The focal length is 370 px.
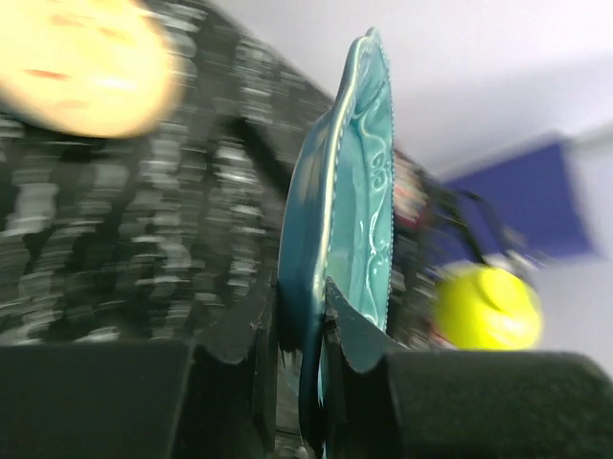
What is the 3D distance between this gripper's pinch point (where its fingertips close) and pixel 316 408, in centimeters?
5.5

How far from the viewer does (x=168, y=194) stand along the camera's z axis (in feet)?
1.451

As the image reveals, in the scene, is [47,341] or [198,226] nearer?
[47,341]

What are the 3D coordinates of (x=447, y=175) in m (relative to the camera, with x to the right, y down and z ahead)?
(0.373, -0.154, 0.994)

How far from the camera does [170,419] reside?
0.113 ft

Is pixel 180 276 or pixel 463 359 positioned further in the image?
pixel 180 276

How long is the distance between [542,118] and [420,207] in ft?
1.013

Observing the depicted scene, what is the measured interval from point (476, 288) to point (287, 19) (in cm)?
49.5

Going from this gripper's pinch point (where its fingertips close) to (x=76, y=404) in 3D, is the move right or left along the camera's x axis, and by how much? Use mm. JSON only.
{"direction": "left", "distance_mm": 17}

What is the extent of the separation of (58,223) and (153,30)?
0.846 feet

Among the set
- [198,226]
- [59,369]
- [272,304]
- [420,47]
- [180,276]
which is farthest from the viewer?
[420,47]

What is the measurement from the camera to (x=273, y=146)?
58.1 centimetres

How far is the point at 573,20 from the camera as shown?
567 mm

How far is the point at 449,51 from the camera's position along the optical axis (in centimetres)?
63.1

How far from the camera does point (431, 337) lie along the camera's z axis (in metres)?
0.789

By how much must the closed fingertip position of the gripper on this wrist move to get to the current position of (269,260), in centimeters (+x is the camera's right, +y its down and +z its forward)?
(-5.2, 2.0, 38.0)

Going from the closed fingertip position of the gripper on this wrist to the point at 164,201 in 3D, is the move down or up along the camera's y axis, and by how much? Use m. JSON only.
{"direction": "up", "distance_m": 0.057}

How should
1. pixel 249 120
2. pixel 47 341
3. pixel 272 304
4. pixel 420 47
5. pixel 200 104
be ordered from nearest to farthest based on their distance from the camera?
pixel 272 304, pixel 47 341, pixel 200 104, pixel 249 120, pixel 420 47

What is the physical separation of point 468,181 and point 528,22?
16.24 inches

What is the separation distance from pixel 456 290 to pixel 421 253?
444mm

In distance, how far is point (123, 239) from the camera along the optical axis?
393mm

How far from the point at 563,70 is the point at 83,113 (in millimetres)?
753

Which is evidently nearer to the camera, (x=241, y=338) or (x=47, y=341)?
(x=241, y=338)

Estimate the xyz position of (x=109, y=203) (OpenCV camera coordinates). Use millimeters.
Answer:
(-210, -32, 393)

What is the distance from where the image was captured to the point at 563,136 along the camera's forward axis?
0.811 m

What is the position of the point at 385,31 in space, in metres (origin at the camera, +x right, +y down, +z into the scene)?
(0.126, -0.330, 0.603)

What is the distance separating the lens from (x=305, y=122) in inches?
26.04
